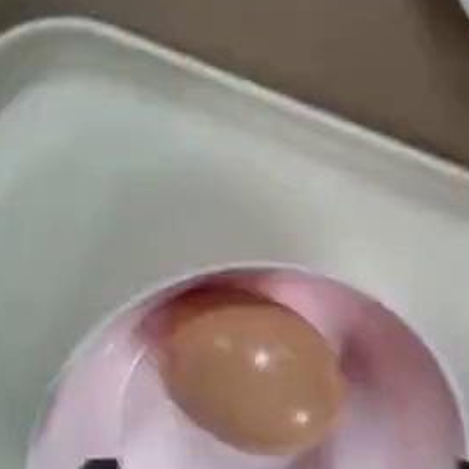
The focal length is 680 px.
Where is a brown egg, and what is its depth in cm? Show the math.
Location: (249, 369)
Edge pixels: (162, 342), (340, 406)
Size in pixels = sqrt((340 - 162)**2 + (406 - 342)**2) = 189 px
Actual size ~ 4.9 cm
Depth = focal length * actual size / size in pixels = 680 * 4.9 / 189 = 17.6 cm
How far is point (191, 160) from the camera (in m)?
0.21
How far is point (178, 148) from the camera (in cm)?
20.7
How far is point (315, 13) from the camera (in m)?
0.21
